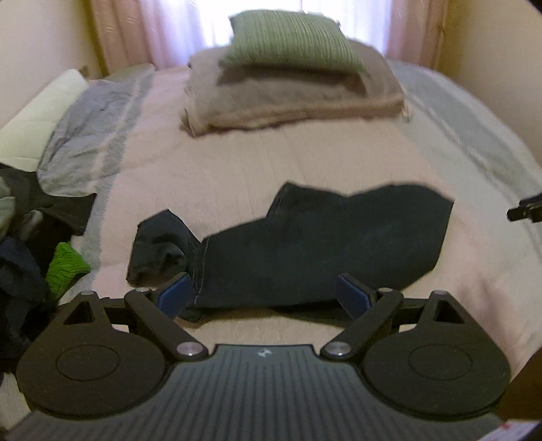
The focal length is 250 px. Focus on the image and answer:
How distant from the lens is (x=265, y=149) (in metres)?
0.62

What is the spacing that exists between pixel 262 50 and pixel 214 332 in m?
0.68

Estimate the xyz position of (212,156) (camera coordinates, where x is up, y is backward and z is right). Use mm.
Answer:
(181, -613, -153)

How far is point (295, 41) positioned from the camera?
565 millimetres

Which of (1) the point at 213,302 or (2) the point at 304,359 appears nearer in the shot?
(2) the point at 304,359

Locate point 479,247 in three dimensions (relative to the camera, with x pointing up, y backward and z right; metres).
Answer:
(-0.046, -0.427, 0.472)

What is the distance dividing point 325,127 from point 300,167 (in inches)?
7.86

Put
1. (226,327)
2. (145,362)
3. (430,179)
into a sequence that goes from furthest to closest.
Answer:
(430,179), (226,327), (145,362)

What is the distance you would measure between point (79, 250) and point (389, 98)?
0.96 meters

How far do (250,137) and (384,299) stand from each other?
2.080ft

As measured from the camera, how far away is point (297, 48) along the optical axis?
1.865 ft

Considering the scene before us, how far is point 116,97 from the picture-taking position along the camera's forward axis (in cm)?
86.0

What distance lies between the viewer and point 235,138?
65.6 centimetres

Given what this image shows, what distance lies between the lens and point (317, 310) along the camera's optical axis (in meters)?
0.36

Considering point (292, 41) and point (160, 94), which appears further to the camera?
point (160, 94)

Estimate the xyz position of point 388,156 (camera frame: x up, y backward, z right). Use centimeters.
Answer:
(18.7, -60.0, 30.8)

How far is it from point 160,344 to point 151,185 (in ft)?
1.90

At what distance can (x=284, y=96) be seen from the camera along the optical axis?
0.63 m

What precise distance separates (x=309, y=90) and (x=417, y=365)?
727 millimetres

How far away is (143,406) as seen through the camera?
4.0cm

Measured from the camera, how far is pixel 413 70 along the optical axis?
3.532 ft

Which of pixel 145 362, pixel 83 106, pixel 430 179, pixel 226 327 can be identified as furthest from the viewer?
pixel 83 106

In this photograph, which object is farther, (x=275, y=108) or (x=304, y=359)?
(x=275, y=108)
